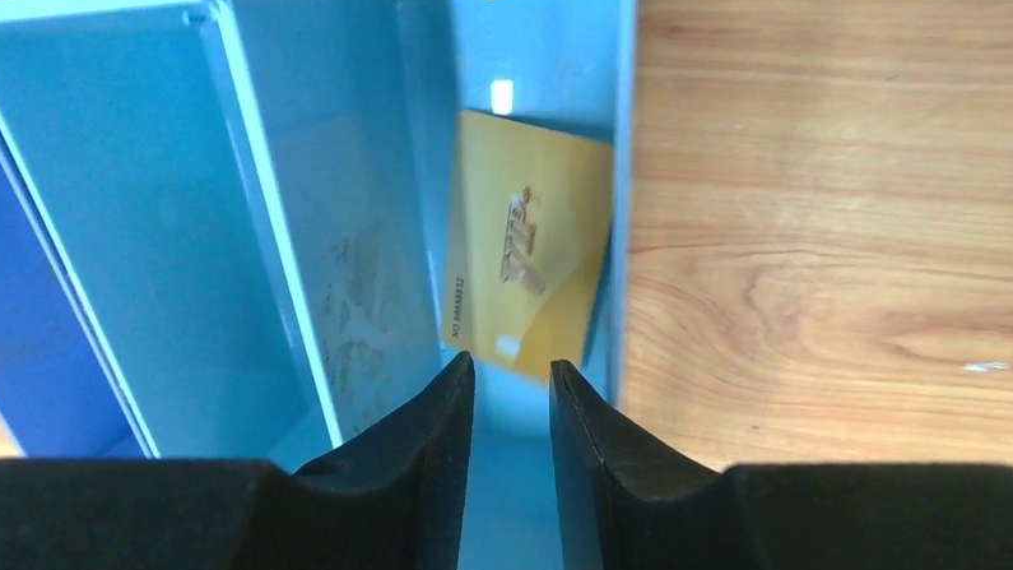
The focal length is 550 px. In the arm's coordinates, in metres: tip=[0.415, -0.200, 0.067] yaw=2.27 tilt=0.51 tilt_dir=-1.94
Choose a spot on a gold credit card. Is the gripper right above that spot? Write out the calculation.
Gold credit card: pixel (525, 262)
Spot straight below the gripper: (545, 305)
Error right in the image ≈ -0.007 m
Error up in the image ≈ 0.015 m
Image right, in the arm's axes = (cos(yaw), sin(yaw)) = (cos(2.27), sin(2.27)) = (-0.644, 0.765)
Image up, in the arm's axes = (-sin(yaw), cos(yaw)) = (-0.765, -0.644)
Move = error right × image right + error up × image up = -0.007 × (-0.644, 0.765) + 0.015 × (-0.765, -0.644) = (-0.007, -0.015) m
Target = tip + move = (0.415, -0.200) + (-0.007, -0.015) = (0.408, -0.215) m
Distance to move = √((-0.007)² + (-0.015)²) = 0.017 m
Lined up (within 0.02 m)? 0.017 < 0.02, so yes
